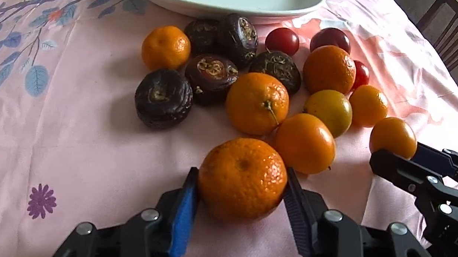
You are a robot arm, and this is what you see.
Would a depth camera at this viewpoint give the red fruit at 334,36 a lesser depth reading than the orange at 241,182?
No
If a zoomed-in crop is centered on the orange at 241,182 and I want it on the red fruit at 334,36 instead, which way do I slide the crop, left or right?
Right
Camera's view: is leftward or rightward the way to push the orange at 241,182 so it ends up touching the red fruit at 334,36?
Rightward
